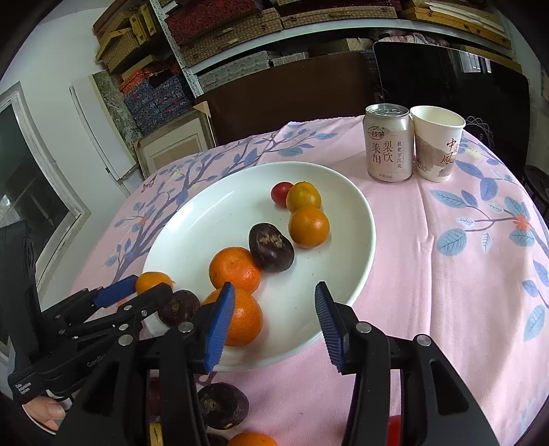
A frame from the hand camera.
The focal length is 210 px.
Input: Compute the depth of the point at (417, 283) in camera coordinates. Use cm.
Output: 14.5cm
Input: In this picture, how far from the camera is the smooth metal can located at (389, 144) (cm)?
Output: 19.8cm
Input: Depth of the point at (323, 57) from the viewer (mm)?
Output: 667mm
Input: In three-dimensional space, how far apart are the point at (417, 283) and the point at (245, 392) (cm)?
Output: 16.6cm
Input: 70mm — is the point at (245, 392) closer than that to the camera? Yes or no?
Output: No
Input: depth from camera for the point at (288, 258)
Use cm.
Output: 17.6cm
